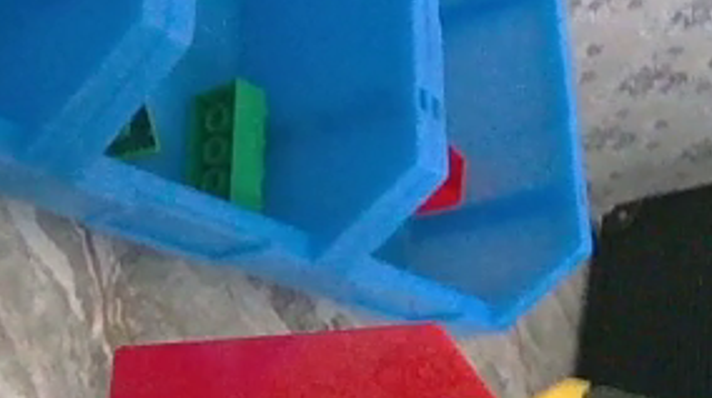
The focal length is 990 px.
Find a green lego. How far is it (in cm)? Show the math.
Location: (229, 116)
Opposite edges: (189, 143), (264, 143)
Size in pixels = 264 - 189 = 75 px
Real size: about 3.7 cm
Distance from the camera = focal length * real size / size in pixels = 990 * 3.7 / 75 = 48.8 cm
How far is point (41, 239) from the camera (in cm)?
39.5
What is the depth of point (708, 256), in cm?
71.0
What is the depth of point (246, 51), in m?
0.507
